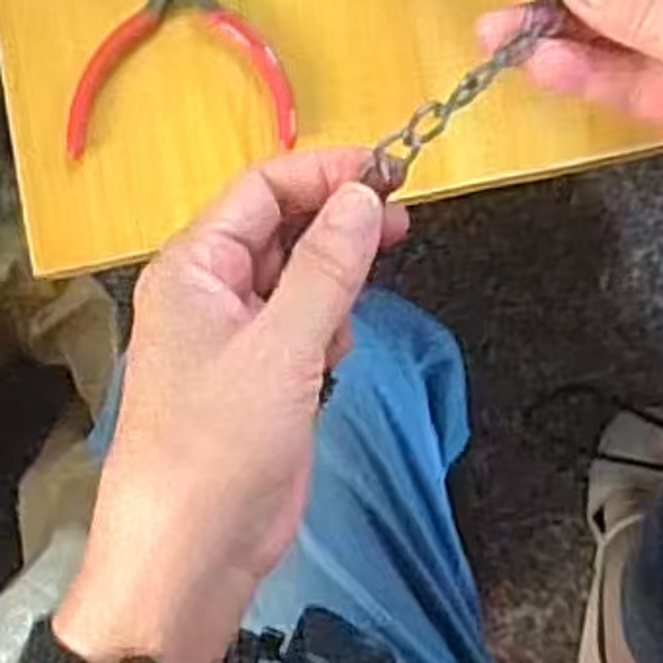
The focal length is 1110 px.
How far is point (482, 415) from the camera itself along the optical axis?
0.911m

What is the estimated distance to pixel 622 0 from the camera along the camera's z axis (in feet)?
0.974

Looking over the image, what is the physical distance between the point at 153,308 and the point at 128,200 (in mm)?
139

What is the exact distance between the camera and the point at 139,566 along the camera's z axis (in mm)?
272

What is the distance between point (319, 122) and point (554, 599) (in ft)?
1.878

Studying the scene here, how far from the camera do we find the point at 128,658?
0.895 feet

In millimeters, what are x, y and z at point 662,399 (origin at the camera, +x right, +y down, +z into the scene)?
(262, 55, 900)

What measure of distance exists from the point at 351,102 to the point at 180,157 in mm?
68

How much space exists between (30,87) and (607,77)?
0.737 ft

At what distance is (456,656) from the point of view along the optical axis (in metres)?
0.481

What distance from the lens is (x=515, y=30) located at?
0.317 meters

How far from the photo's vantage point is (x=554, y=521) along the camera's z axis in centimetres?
89.7

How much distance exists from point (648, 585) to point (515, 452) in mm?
211

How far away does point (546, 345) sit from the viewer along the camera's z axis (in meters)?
0.911

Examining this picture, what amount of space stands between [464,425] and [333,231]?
0.249 meters

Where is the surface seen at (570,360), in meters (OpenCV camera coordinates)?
(0.192, 0.025, 0.911)

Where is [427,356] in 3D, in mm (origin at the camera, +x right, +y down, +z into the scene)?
(44, 12, 518)

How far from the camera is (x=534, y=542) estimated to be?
89.7 centimetres
